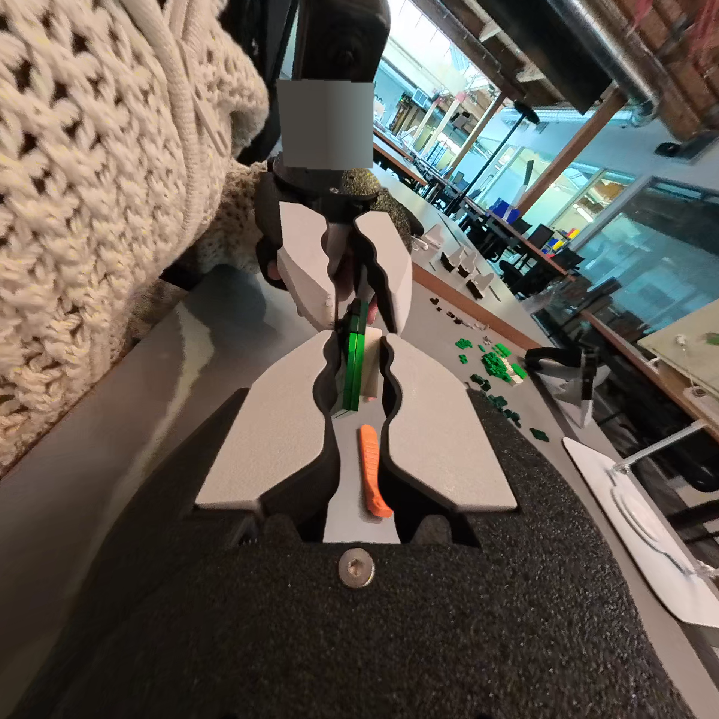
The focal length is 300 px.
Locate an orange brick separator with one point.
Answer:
[371,470]

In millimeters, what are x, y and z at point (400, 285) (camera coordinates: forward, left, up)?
(161, -22, 39)

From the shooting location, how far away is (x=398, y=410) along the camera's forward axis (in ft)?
0.28

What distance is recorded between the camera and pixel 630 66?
338.1cm

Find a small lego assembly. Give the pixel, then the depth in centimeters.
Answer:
[353,373], 12.0 centimeters

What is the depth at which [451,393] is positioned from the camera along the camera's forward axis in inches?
3.65

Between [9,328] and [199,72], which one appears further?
[199,72]

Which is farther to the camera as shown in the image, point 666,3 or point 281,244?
point 666,3

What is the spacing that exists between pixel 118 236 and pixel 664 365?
0.61 metres

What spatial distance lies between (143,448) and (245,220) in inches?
7.24

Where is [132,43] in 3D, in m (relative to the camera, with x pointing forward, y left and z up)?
(0.095, 0.072, 0.100)

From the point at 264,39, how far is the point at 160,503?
1134mm

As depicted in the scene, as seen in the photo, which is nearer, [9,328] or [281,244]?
[9,328]

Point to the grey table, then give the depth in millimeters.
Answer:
(116,447), 154 millimeters

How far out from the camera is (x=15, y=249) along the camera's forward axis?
0.286 ft

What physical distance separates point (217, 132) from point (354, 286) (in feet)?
0.36

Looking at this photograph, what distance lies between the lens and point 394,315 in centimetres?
15.6

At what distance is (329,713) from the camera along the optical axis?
3.6 centimetres

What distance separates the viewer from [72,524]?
0.13 m

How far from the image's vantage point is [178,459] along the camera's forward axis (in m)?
0.07
